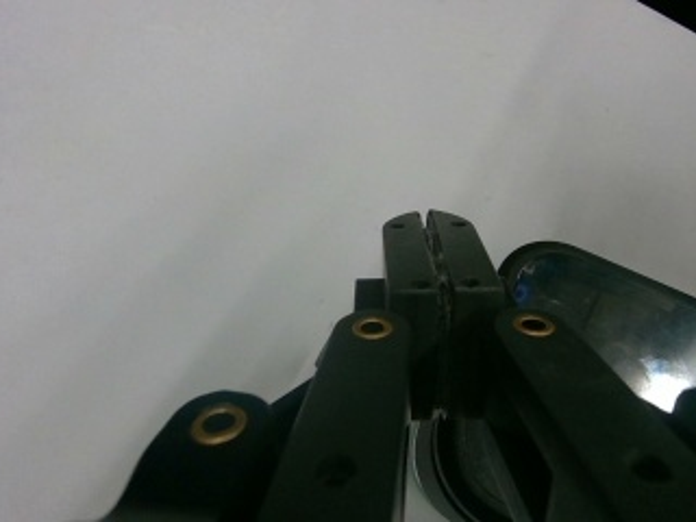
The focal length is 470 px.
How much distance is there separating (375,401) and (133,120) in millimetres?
209

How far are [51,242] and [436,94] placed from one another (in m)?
0.204

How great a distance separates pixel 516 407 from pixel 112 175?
7.85 inches

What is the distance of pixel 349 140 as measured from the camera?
243mm

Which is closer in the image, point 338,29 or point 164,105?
point 164,105

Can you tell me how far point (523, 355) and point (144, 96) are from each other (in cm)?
22.4

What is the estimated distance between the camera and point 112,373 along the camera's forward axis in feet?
0.575

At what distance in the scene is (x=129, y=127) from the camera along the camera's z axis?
0.223m

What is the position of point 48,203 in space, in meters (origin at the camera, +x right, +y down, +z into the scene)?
(-0.120, -0.023, 0.200)

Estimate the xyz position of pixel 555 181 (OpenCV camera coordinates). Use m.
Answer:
(0.118, -0.045, 0.257)

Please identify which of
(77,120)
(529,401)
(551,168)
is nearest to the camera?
(529,401)

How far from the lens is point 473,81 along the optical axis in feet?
0.917

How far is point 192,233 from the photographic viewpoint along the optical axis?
0.673 ft

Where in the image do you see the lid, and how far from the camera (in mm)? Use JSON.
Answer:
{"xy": [636, 327], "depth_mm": 104}

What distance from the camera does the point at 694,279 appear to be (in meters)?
0.245

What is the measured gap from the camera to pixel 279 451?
0.063m

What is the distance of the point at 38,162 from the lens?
207mm

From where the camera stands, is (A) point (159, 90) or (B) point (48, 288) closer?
(B) point (48, 288)
